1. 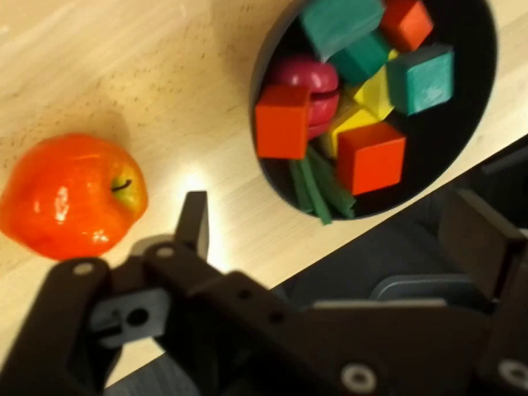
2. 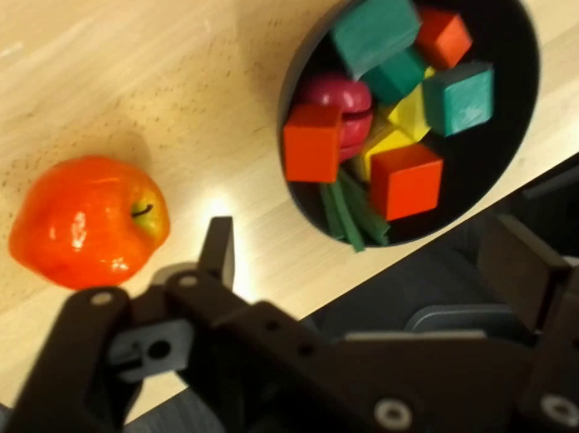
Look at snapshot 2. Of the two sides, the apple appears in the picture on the left.
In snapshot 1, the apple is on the left.
